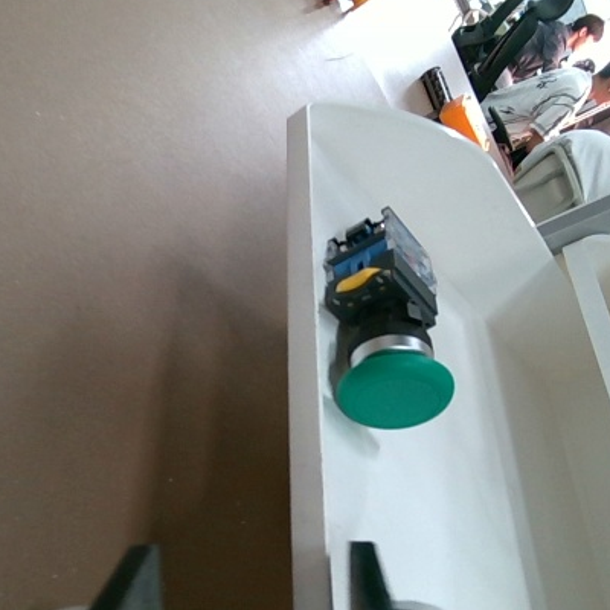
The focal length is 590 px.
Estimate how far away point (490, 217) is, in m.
0.32
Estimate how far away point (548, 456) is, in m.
0.36
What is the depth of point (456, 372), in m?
0.32
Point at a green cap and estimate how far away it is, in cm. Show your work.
Pixel: (397, 389)
Edge pixels: (337, 389), (453, 389)
Apparent size = 453 - 337 = 116 px
Actual size ~ 3.9 cm
Distance = focal length * actual size / apparent size = 590 * 3.9 / 116 = 19.8 cm
